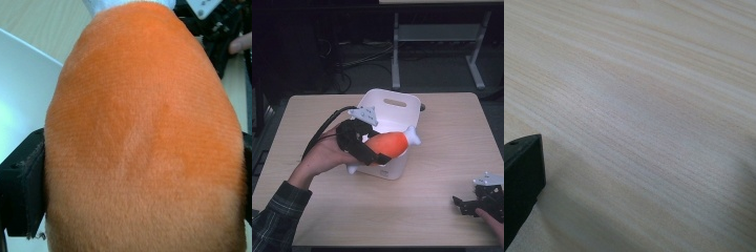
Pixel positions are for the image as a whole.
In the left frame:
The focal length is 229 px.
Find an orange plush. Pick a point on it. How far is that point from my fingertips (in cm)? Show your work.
Where the fingertips would meet: pixel (136, 141), depth ≈ 11.4 cm
Orange plush: pixel (141, 138), depth ≈ 6.4 cm
Forward = object depth - fingertip depth = 6.4 - 11.4 = -5.0 cm
Right of the fingertips ≈ -0.3 cm
Down from the fingertips ≈ -0.4 cm
Total distance = √(forward² + right² + down²) = √((-5.0)² + (-0.3)² + (-0.4)²) = 5.0 cm
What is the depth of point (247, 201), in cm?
7.5
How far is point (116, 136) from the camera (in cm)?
6.5
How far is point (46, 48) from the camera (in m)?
0.38
